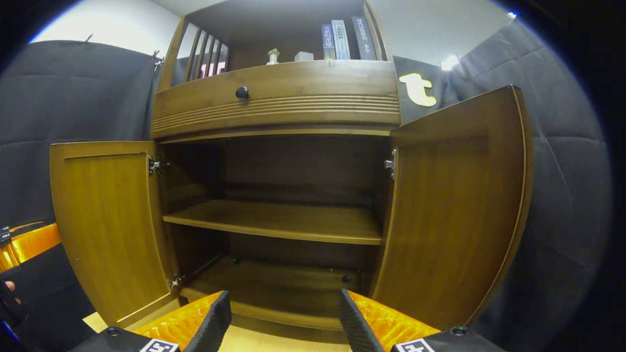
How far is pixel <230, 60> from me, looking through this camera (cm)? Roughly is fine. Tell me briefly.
Roughly 78 centimetres from the viewpoint.

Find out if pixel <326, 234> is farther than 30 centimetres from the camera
yes

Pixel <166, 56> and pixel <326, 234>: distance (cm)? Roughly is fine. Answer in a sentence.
My estimate is 71 centimetres.

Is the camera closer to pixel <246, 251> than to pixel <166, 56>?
no

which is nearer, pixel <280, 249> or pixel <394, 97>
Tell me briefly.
Pixel <394, 97>.

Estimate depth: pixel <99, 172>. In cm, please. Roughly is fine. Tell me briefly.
Roughly 29 centimetres from the viewpoint.

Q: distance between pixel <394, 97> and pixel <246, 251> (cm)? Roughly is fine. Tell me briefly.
81 centimetres

